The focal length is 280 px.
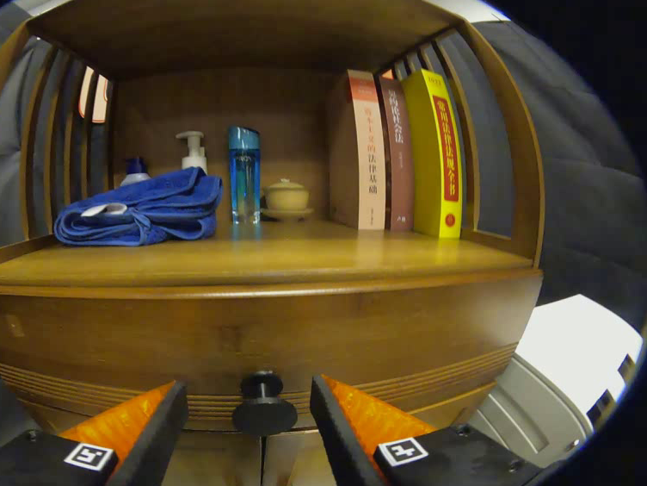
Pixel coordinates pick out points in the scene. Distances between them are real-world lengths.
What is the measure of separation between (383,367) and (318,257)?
4.20 inches

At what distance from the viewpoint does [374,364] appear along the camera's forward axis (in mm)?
187

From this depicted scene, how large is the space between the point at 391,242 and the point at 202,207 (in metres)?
0.200

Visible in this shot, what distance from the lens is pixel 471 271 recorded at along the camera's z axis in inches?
8.27

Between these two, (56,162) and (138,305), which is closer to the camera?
(138,305)

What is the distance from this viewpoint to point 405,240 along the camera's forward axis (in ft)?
1.012

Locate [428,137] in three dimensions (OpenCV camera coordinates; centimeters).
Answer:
(15.4, -16.4, 34.3)

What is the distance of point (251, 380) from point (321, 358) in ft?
0.160

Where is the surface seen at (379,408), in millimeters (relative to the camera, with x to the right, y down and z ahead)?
(30, 80, 103)

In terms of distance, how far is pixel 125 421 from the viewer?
6.8 centimetres

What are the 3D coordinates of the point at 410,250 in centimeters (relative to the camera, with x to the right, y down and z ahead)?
(8.2, 0.6, 25.4)

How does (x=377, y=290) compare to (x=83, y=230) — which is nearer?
(x=377, y=290)

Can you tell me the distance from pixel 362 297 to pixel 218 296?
0.292 feet

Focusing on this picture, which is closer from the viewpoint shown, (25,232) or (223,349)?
(223,349)

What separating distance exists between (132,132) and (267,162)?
0.273 m

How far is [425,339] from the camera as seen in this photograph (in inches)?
7.79

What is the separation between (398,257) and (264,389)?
149 mm

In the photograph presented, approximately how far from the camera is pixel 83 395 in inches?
4.92

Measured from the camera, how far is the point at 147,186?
0.877 feet

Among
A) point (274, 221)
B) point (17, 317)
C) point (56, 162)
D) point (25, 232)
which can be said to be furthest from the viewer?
point (274, 221)

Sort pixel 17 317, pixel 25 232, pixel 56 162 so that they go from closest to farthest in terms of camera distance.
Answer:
1. pixel 17 317
2. pixel 25 232
3. pixel 56 162

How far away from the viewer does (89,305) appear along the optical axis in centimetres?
12.6

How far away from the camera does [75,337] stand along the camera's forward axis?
12.3cm
